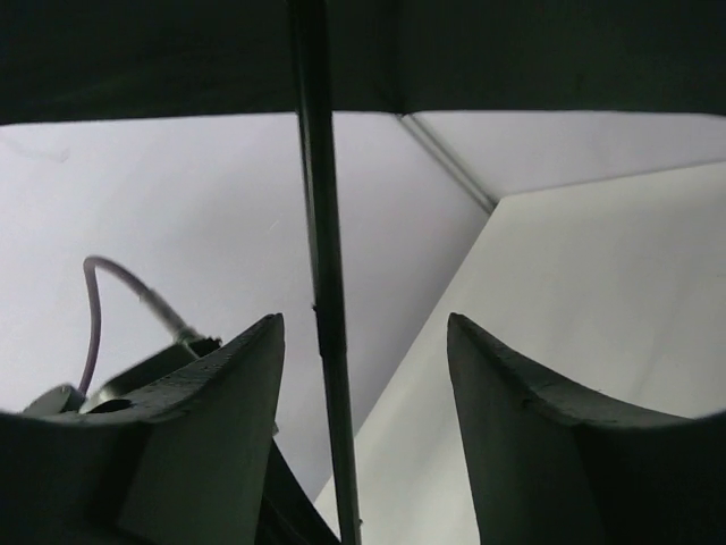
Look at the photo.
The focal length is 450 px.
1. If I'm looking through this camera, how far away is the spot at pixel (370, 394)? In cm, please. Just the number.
84.8
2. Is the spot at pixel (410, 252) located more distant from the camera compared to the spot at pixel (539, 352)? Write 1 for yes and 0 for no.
1
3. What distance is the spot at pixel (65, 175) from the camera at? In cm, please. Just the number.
62.8
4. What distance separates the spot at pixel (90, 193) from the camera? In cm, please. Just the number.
64.3
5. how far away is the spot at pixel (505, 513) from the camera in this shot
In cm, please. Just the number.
9.0
